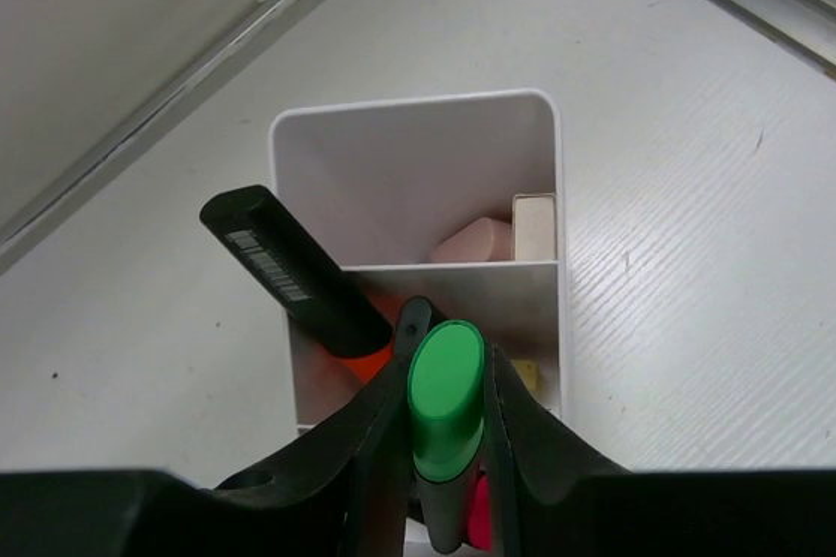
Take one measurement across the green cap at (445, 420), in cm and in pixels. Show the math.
Actual size ≈ 3.6 cm
Edge pixels: (445, 322), (445, 481)
Apparent size = 481 − 322 = 159 px
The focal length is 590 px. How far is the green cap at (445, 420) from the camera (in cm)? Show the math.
Distance from the camera = focal length × actual size / apparent size = 590 × 3.6 / 159 = 13.4 cm
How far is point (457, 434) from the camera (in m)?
0.12
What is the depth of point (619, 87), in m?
0.33
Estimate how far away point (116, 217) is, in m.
0.37
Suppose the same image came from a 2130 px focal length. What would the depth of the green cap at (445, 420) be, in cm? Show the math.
Distance from the camera = focal length × actual size / apparent size = 2130 × 3.6 / 159 = 48.2 cm
